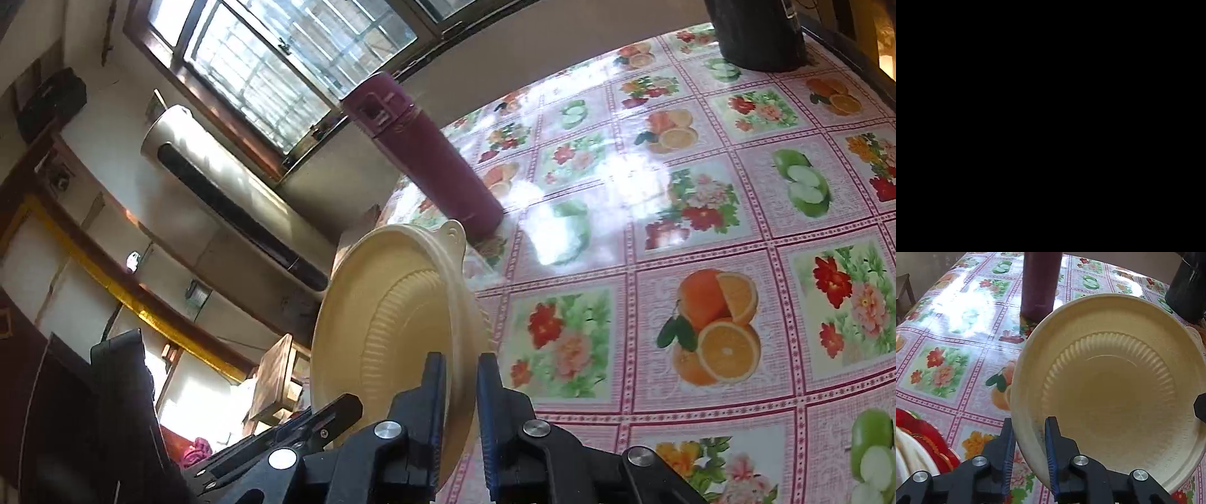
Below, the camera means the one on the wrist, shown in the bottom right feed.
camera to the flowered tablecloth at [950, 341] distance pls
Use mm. 297
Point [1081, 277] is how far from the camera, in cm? 50
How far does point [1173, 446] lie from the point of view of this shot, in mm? 126
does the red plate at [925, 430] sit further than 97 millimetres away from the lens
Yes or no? Yes
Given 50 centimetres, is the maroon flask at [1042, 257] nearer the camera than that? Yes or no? Yes
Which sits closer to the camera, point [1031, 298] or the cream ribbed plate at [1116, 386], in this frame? cream ribbed plate at [1116, 386]
